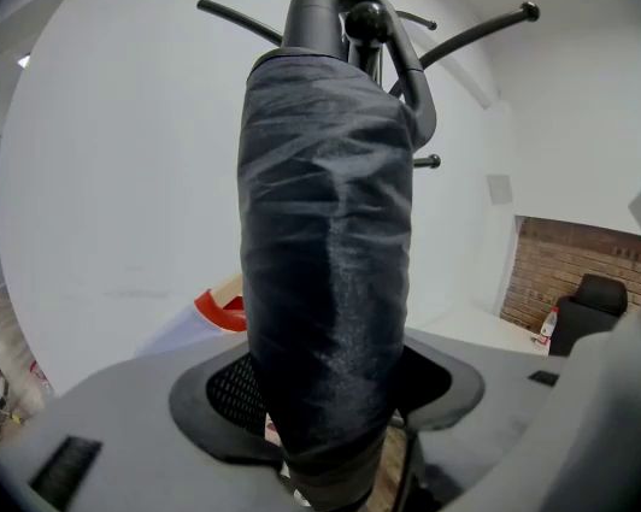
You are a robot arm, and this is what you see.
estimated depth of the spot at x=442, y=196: 698 millimeters
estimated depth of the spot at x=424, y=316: 843 millimeters
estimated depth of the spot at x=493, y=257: 1004 millimeters
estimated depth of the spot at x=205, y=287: 440 millimeters
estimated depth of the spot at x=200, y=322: 163 millimeters
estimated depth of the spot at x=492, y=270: 1070 millimeters
